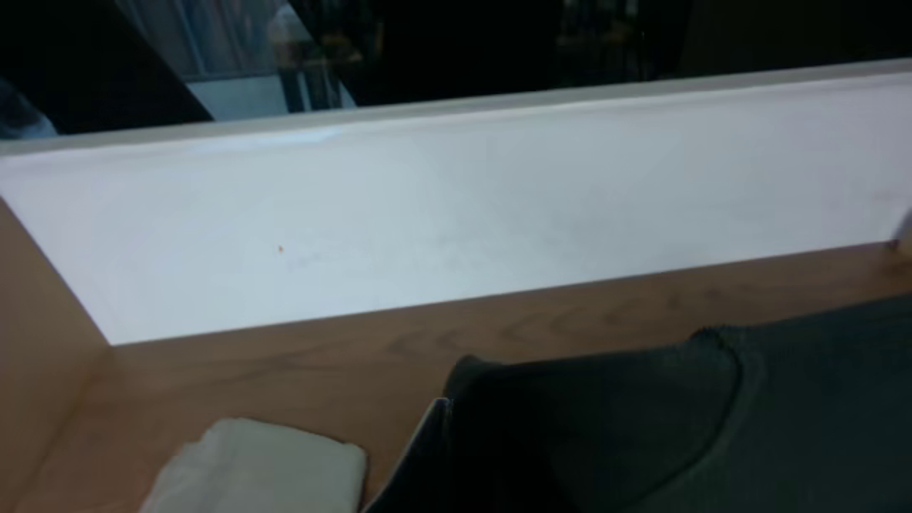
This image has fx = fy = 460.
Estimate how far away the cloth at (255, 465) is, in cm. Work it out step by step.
Actual size ~ 26.6 cm
Endpoints: (167, 465), (365, 465)
Size in the image = 365 - 167 = 198 px
Distance = focal length * actual size / size in the image = 460 * 26.6 / 198 = 61.8 cm
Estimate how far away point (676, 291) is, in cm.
91.2
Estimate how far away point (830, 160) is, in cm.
85.3
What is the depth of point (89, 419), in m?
0.720
